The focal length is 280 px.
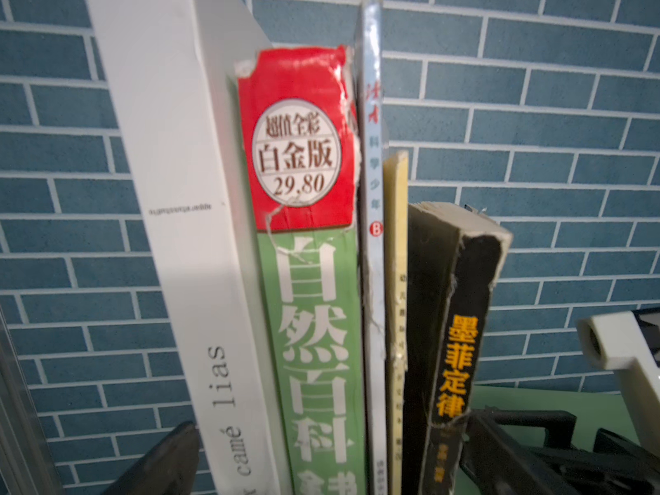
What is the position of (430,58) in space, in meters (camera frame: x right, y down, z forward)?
(0.114, -0.197, 0.325)

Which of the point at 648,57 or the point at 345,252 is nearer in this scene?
the point at 345,252

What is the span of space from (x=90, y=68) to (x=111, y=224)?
0.147 m

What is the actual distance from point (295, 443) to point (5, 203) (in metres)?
0.414

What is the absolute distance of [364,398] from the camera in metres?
0.103

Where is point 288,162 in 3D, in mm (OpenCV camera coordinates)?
(-12, -22, 80)

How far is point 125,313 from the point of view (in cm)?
34.9

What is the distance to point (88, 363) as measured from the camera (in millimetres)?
357

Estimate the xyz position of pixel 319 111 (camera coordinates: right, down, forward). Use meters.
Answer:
(-0.003, -0.034, 0.077)

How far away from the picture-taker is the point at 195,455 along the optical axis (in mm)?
87

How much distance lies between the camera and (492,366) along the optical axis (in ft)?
1.417

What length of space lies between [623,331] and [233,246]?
0.656 ft

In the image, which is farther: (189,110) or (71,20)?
(71,20)

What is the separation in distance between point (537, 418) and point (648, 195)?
40.8 cm

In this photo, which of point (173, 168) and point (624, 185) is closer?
point (173, 168)

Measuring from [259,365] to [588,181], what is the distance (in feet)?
1.609

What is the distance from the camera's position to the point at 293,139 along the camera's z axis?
7.8cm

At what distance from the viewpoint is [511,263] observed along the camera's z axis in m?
0.394

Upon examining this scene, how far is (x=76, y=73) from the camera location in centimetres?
29.5

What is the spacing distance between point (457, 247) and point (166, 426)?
0.478m

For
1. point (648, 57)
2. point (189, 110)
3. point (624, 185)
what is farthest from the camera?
point (624, 185)

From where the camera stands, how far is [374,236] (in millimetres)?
85

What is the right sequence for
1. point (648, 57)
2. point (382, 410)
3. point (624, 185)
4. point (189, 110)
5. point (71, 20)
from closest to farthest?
point (189, 110) → point (382, 410) → point (71, 20) → point (648, 57) → point (624, 185)
